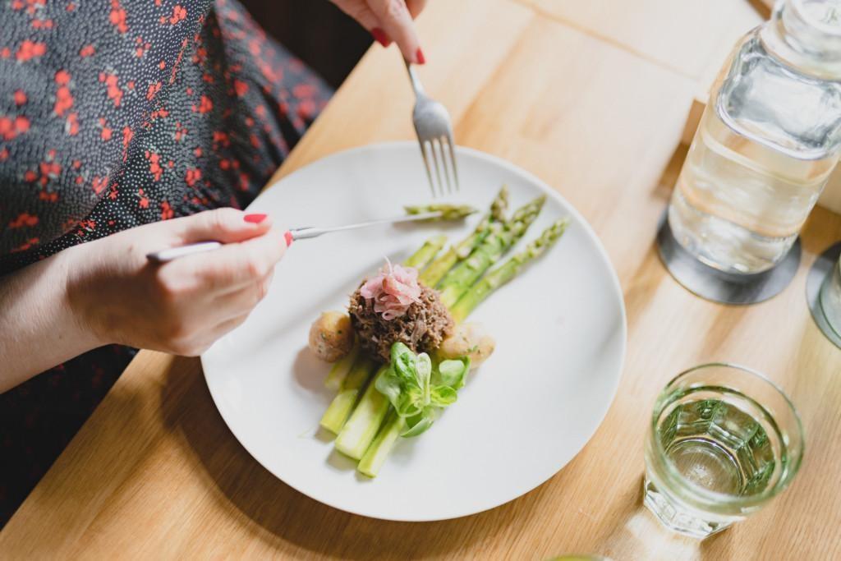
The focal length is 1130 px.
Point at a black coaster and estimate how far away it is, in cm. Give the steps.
Position in the image: (723, 280)
Edges: (660, 258), (786, 285)
Size in the image = sqrt((786 - 660)**2 + (285 - 258)**2) = 129 px
Real size ~ 8.7 cm
Depth = focal length * real size / size in the image = 1130 * 8.7 / 129 = 76.2 cm
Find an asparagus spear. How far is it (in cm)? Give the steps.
Position in the image: (460, 314)
Edges: (359, 470), (558, 220)
Size in the image = sqrt((558 - 359)**2 + (470 - 220)**2) = 320 px
Real size ~ 21.1 cm
Depth = focal length * real size / size in the image = 1130 * 21.1 / 320 = 74.5 cm
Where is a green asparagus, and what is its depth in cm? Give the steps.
Position in the image: (354, 353)
Edges: (327, 387), (438, 236)
Size in the image = sqrt((438 - 327)**2 + (387 - 236)**2) = 187 px
Real size ~ 12.6 cm
Depth = focal length * real size / size in the image = 1130 * 12.6 / 187 = 76.1 cm
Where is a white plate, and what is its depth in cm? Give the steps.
Position in the image: (494, 401)
Edges: (218, 341), (619, 364)
Size in the image = sqrt((619 - 218)**2 + (364 - 341)**2) = 402 px
Real size ~ 25.5 cm
Depth = focal length * real size / size in the image = 1130 * 25.5 / 402 = 71.7 cm
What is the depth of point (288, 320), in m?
0.742
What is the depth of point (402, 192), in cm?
79.7
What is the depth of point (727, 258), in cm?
76.2
